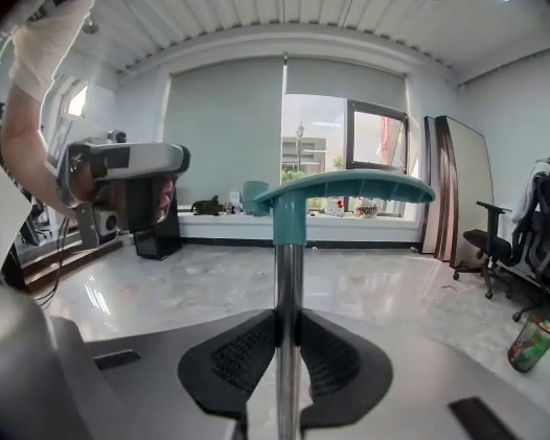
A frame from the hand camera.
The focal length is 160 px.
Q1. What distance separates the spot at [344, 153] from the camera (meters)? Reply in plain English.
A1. The camera sees the spot at [344, 153] at a depth of 1.930 meters.

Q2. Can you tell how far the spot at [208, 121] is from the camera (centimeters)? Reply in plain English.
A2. The estimated depth of the spot at [208, 121] from the camera is 195.7 centimeters.

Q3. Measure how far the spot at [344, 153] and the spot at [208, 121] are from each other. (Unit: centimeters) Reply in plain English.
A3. The distance separating the spot at [344, 153] and the spot at [208, 121] is roughly 191.3 centimeters.

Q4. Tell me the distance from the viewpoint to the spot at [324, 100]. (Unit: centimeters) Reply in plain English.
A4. From the viewpoint of this photo, the spot at [324, 100] is 181.0 centimeters away.

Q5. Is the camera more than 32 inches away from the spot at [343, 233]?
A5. yes

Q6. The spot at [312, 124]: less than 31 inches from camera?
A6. no

